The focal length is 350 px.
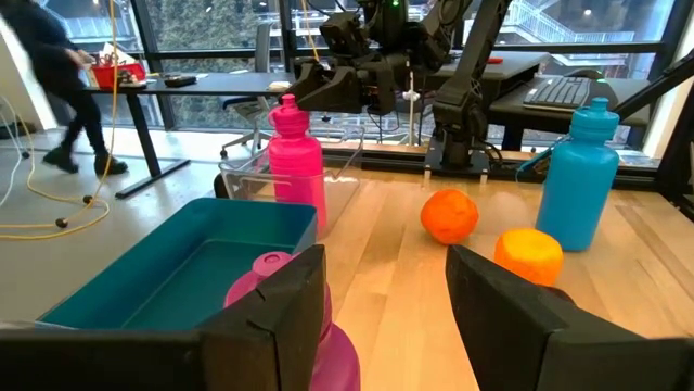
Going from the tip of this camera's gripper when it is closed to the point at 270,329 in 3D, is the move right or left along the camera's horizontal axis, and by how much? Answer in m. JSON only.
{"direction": "left", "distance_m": 0.024}

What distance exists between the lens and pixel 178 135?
3.85m

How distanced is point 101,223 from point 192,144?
4.931ft

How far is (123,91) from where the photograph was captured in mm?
2131

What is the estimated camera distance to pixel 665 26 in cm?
268.6

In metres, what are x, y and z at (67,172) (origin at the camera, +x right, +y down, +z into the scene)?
(-2.461, -0.234, 3.027)

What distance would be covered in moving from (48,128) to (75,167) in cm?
107.3

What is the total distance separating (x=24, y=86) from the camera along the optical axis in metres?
3.46

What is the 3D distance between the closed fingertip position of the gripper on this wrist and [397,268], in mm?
345

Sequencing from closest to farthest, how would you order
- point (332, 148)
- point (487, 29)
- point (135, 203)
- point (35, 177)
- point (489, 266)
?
point (489, 266)
point (487, 29)
point (332, 148)
point (135, 203)
point (35, 177)

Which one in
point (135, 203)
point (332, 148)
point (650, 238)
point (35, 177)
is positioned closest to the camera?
point (650, 238)

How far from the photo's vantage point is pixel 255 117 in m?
3.06

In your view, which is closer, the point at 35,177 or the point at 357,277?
the point at 357,277

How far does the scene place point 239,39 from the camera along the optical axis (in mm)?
3282

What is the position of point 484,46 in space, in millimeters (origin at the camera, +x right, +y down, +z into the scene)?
(230, -262, 599)

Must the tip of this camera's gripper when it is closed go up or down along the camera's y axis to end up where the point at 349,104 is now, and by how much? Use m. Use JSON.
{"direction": "up", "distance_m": 0.134}

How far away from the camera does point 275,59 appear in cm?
332.5

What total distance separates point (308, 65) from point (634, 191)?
1.973 feet

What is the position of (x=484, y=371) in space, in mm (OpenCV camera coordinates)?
(31, 40, 81)

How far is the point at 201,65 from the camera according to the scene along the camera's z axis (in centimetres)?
345.5

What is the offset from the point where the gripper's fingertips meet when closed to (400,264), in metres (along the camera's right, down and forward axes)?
(0.055, 0.065, 0.344)

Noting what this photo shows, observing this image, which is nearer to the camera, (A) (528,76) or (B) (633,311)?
(B) (633,311)

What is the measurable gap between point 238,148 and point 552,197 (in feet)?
10.53

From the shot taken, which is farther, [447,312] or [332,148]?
[332,148]

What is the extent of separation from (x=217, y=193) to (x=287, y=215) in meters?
0.24

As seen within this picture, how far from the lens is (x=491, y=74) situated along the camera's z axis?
958mm

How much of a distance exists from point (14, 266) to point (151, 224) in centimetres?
66.9
